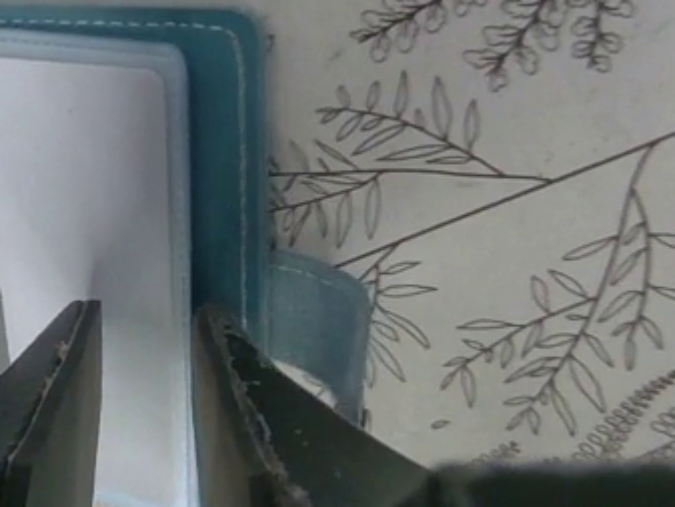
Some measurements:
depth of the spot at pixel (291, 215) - 0.14 m
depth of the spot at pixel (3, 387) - 0.10 m
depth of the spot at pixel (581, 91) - 0.13 m
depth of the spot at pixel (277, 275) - 0.15 m
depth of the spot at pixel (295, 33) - 0.13 m
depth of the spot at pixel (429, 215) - 0.14 m
